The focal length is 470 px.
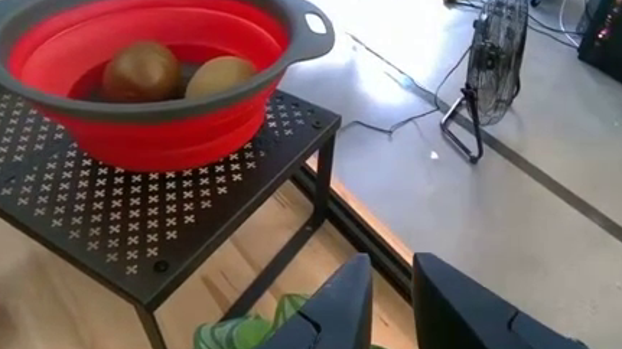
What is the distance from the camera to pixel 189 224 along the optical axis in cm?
30.8

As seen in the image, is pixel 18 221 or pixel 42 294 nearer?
pixel 18 221

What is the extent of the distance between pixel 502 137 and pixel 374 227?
172.1 cm

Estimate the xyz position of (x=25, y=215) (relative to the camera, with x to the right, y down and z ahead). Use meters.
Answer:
(-0.179, 0.026, 0.309)

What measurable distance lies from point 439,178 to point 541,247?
1.480 feet

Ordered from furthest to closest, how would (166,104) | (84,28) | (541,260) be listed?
(541,260) → (84,28) → (166,104)

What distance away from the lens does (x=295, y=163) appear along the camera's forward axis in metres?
0.360

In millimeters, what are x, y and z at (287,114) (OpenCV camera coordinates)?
(-18, -50, 397)

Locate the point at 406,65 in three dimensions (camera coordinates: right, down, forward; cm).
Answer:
(49.6, -56.1, 239.0)

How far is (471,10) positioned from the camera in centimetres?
292.3

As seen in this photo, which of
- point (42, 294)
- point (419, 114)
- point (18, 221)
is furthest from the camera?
point (419, 114)

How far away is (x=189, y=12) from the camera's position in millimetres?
404

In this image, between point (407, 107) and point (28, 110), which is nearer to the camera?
point (28, 110)

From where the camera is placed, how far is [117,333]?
396mm

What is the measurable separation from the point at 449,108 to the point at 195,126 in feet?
6.310

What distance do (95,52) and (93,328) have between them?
0.736ft

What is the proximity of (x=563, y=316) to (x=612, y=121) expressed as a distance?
1.225 metres

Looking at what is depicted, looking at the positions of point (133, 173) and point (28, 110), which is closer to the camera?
point (133, 173)

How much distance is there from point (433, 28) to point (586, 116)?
101.1 cm

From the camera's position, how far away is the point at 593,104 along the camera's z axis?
2.205 m

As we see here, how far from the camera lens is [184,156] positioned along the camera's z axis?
1.029 ft

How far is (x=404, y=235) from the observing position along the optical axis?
1.568 meters

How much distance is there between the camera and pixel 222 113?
0.942 ft
